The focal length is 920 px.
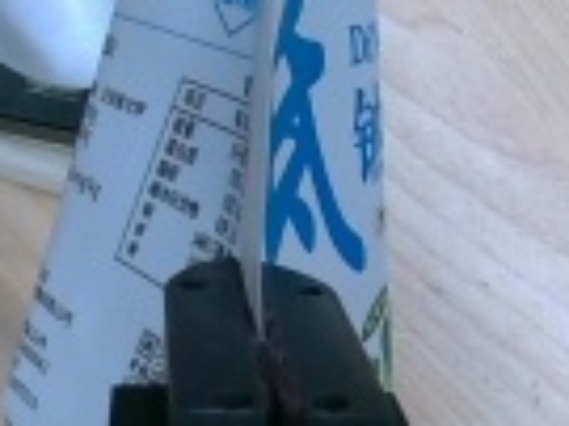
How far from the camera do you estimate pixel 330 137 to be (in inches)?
4.75

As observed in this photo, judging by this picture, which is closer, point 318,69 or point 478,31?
point 318,69

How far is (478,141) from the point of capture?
273 millimetres

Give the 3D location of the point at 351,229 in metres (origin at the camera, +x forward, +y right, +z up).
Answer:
(0.127, 0.009, -0.003)

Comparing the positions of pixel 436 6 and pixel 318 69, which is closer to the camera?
pixel 318 69

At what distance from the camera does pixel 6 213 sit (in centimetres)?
24.6

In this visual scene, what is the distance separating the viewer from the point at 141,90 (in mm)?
139

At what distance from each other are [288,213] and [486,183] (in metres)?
0.162

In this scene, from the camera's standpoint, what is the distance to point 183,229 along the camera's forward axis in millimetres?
133

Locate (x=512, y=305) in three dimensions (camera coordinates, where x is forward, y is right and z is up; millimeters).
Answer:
(268, 63, -27)

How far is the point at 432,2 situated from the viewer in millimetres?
277

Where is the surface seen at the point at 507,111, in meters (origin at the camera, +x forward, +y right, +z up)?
(0.276, 0.062, 0.028)

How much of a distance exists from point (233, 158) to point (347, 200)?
0.67 inches

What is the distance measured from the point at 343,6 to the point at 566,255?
176mm

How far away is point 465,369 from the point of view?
263 millimetres

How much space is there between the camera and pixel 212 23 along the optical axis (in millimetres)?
132

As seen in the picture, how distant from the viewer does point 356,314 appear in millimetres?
130

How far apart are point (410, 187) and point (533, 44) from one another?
2.19 inches

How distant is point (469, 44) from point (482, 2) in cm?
1.3

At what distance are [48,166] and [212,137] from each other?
106 mm
